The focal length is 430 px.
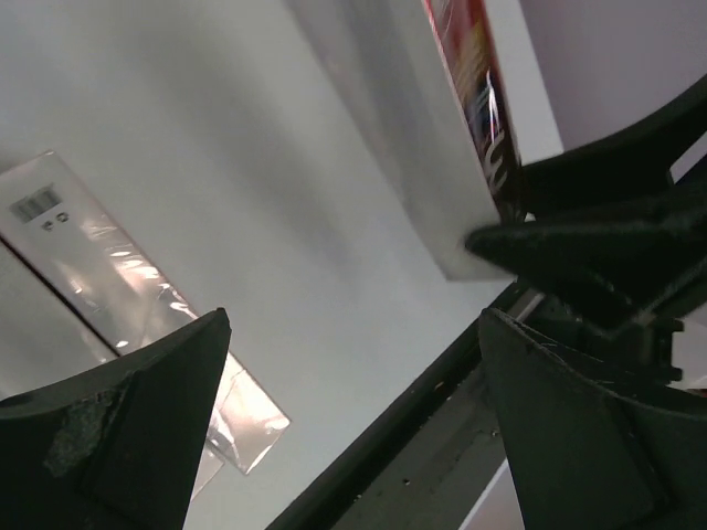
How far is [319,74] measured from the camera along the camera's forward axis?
1.215 feet

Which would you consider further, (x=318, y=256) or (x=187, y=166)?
(x=318, y=256)

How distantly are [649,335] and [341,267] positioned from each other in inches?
12.25

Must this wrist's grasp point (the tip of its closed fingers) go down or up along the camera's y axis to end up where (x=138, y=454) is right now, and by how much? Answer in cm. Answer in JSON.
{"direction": "down", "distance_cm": 2.1}

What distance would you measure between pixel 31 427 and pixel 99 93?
0.266 metres

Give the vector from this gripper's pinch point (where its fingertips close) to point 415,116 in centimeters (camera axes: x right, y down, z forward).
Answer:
(2.6, -7.9, 2.5)

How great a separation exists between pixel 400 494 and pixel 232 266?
26.2 centimetres

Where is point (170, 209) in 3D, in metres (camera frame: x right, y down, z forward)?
(-0.124, -0.039, 0.286)

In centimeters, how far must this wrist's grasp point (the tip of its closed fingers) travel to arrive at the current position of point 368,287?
24.2

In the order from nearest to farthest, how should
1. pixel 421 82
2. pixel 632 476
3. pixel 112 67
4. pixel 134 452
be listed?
1. pixel 632 476
2. pixel 134 452
3. pixel 421 82
4. pixel 112 67

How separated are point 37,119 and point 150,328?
139 mm

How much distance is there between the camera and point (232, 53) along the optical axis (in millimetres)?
320

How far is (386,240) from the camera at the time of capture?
0.409 meters

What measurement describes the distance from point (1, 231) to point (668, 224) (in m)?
0.279

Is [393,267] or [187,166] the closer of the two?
[187,166]

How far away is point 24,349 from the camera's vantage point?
18.8 centimetres

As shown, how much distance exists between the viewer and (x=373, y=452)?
0.389 m

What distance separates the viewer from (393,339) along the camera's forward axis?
0.408m

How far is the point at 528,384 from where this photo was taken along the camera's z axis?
0.352ft

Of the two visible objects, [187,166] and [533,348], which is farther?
[187,166]

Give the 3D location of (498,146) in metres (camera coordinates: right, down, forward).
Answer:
(0.066, -0.057, 0.200)

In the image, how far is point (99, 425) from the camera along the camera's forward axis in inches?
3.01

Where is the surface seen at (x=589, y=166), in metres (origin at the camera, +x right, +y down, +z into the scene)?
(0.123, -0.054, 0.227)

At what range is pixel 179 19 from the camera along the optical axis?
296mm

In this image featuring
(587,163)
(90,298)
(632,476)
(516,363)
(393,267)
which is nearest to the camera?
(632,476)

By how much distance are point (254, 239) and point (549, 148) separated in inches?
19.50

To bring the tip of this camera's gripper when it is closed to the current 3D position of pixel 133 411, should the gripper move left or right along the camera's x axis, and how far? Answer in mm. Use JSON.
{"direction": "left", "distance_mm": 44}
